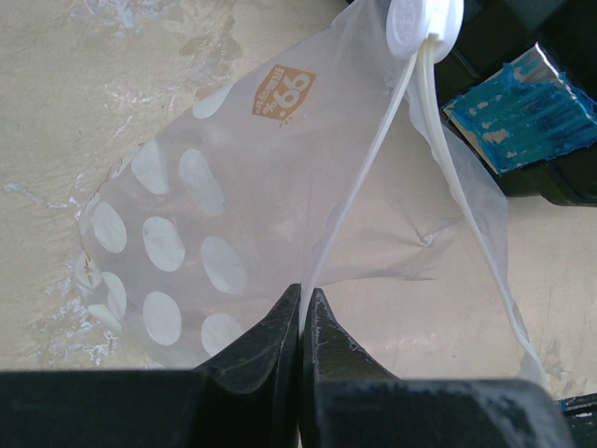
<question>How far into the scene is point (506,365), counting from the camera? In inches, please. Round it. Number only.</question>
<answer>14</answer>
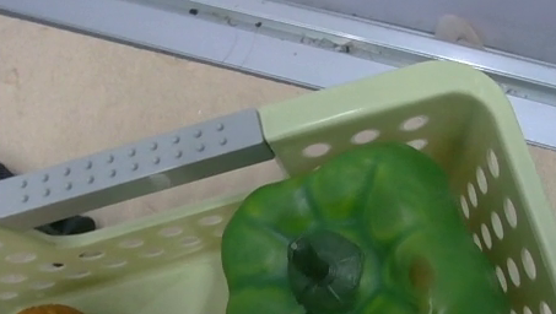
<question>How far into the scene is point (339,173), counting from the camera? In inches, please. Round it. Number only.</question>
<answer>5</answer>
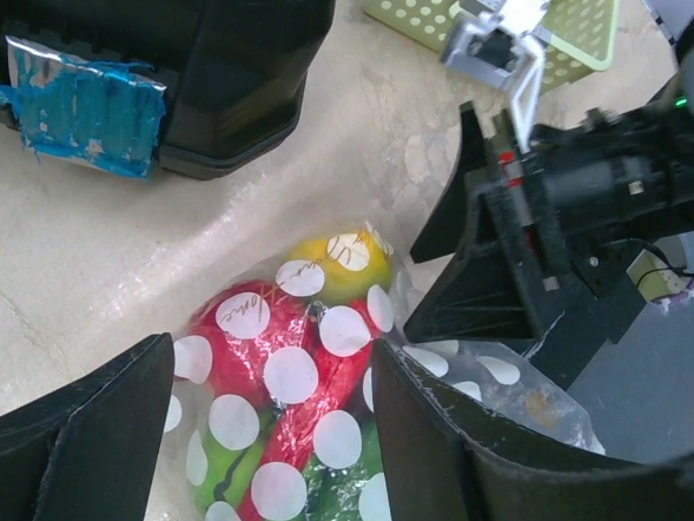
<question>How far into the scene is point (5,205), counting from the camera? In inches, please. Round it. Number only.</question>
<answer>12</answer>
